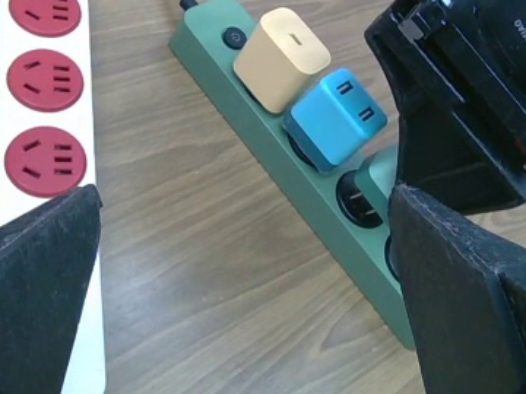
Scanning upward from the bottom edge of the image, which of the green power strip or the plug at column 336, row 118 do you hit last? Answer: The plug
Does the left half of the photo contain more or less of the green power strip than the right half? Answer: Less
